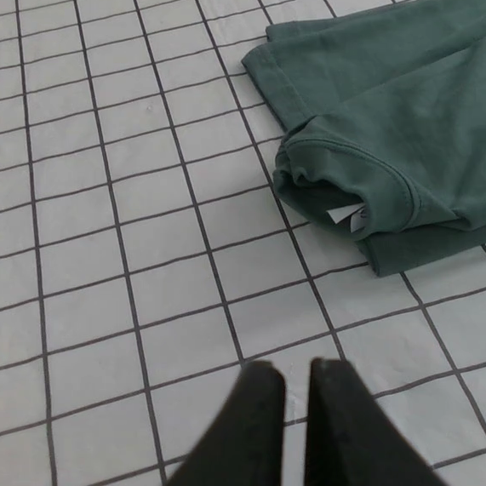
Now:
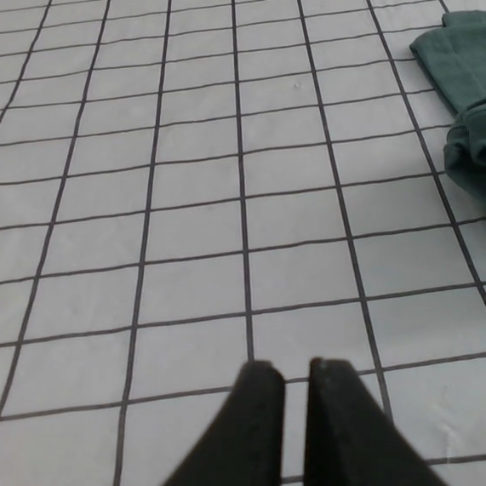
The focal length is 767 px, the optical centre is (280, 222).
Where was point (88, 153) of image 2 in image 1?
out of view
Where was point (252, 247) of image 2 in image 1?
[132, 269]
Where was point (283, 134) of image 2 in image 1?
[143, 159]
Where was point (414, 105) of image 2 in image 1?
[250, 120]
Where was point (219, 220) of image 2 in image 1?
[100, 248]
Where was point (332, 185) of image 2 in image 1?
[190, 205]
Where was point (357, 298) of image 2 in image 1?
[220, 303]
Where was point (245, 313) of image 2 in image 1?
[134, 329]
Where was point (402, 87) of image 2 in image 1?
[238, 102]
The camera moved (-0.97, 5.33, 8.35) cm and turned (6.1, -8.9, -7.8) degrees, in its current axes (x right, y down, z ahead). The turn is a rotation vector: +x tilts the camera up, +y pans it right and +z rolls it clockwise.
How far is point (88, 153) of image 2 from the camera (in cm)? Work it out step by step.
In image 1: out of view, so can't triangulate
Depth by eye ~ 42.1 cm
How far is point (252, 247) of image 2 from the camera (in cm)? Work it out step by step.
In image 1: (132, 269)
Lens distortion: small
Without the rotation = (132, 269) rotated by (-6.1, 8.9, 7.8) degrees = (241, 338)
Parallax in y = 338 - 247 = 91 px
Pixels from centre = 338 - 222 = 116 px
Depth = (focal length * move down - pixels from centre * move ahead) / parallax = (767 * 5.33 - 116 * 8.35) / 91 = (4088.11 - 968.6) / 91 = 3119.51 / 91 = 34.3 cm
